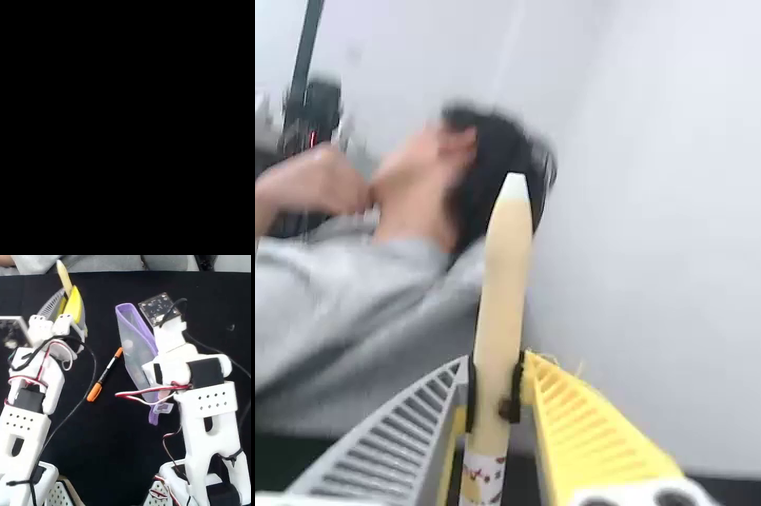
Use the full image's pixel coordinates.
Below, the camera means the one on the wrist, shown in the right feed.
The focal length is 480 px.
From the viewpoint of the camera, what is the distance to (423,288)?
0.497 m

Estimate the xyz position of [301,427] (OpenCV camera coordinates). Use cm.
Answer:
(-18.1, 15.3, 42.5)

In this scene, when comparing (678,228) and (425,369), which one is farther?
(678,228)

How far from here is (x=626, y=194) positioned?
3.815 feet

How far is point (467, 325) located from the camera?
49.4 cm

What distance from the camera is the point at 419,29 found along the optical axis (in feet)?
5.802

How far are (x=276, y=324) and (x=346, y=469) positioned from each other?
15.89 inches

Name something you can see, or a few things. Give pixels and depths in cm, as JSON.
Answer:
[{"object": "pale yellow pen", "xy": [504, 317], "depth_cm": 12.3}]

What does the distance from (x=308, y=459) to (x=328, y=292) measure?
0.475 feet

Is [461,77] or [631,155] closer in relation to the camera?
[631,155]

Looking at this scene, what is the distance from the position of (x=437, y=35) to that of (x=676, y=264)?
1289 mm

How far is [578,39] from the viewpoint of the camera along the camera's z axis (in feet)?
5.420

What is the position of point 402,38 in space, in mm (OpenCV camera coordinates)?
(-390, -797, 1783)

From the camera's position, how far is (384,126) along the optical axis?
1.851 meters

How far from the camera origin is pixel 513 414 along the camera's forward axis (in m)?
0.123

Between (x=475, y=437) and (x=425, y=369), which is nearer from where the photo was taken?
(x=475, y=437)

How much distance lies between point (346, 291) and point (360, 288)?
0.039 feet

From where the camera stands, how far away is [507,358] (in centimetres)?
12.5
